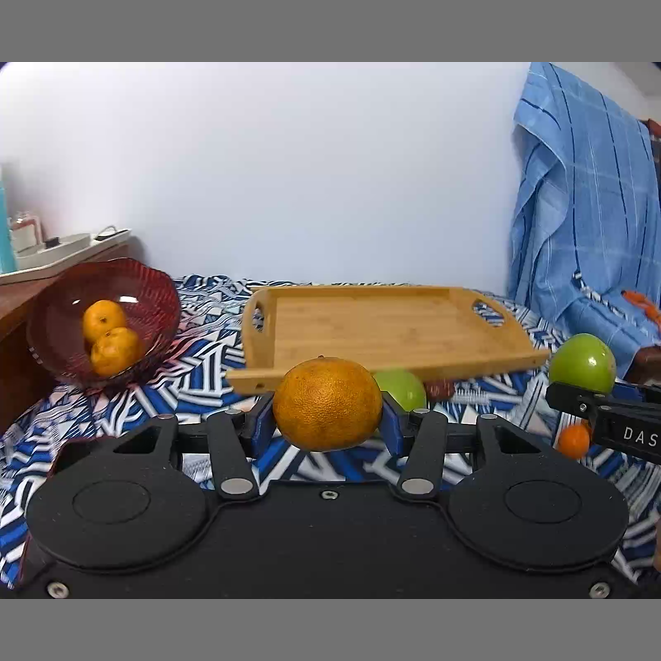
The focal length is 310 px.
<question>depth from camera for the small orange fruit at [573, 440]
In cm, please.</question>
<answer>Approximately 19.1 centimeters.</answer>
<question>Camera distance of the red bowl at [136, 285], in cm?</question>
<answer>Approximately 37.4 centimeters.</answer>
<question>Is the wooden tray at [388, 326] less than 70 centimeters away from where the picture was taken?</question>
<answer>Yes.</answer>
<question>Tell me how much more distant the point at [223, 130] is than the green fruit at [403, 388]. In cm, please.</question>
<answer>Approximately 30.2 centimeters.</answer>
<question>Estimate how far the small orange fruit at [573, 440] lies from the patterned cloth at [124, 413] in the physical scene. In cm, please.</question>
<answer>Approximately 42.0 centimeters.</answer>
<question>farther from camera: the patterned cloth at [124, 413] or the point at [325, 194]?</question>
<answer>The point at [325, 194].</answer>
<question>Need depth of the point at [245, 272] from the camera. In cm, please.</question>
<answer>Approximately 66.5 centimeters.</answer>
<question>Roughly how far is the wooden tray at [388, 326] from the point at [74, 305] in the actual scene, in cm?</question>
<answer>Approximately 42.9 centimeters.</answer>
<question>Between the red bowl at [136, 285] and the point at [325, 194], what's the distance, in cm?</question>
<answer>Approximately 41.7 centimeters.</answer>
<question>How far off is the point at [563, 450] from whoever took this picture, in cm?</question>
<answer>Approximately 19.6 centimeters.</answer>
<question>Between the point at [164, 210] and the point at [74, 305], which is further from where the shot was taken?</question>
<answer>The point at [164, 210].</answer>
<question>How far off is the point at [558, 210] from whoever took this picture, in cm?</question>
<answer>Approximately 52.7 centimeters.</answer>
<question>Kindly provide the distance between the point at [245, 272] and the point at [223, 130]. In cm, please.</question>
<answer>Approximately 32.2 centimeters.</answer>
